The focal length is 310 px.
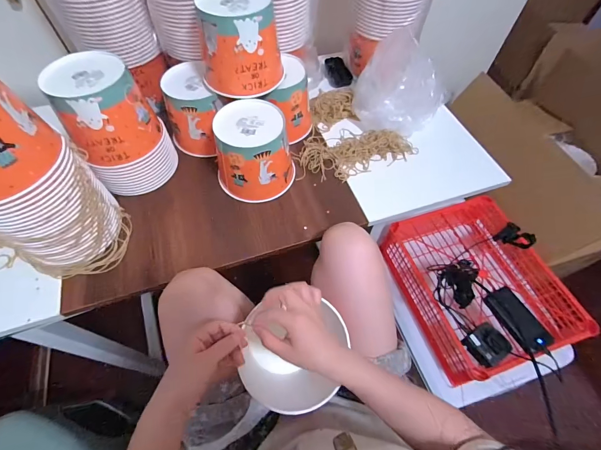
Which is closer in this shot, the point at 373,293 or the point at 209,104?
the point at 373,293

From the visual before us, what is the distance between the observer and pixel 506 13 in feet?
3.56

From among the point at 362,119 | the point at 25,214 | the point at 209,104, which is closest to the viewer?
the point at 25,214

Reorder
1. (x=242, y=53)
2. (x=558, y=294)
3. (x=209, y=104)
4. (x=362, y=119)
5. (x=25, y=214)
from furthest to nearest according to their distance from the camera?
(x=558, y=294)
(x=362, y=119)
(x=209, y=104)
(x=242, y=53)
(x=25, y=214)

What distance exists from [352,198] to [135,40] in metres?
0.55

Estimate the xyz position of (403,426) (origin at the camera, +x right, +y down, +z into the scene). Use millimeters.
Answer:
(126, 247, 379)

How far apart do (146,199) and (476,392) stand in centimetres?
95.2

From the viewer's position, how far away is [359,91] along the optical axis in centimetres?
71.5

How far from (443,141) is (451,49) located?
2.519 ft

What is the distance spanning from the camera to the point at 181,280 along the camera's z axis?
1.537 feet

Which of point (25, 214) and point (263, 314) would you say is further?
point (25, 214)

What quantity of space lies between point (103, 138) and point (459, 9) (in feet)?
4.55

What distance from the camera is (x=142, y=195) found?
636mm

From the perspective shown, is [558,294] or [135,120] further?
[558,294]

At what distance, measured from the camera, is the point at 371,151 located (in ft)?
2.29

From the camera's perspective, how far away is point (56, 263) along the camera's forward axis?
0.54 metres

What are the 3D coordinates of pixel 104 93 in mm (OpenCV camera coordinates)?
(-312, -209, 490)

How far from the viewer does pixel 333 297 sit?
19.29 inches

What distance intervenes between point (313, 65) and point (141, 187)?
490 millimetres

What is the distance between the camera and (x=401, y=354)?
0.52 m

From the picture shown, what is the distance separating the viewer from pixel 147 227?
595 millimetres

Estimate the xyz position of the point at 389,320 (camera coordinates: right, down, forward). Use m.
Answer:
(0.155, 0.167, 0.539)

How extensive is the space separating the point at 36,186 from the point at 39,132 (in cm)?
7.3
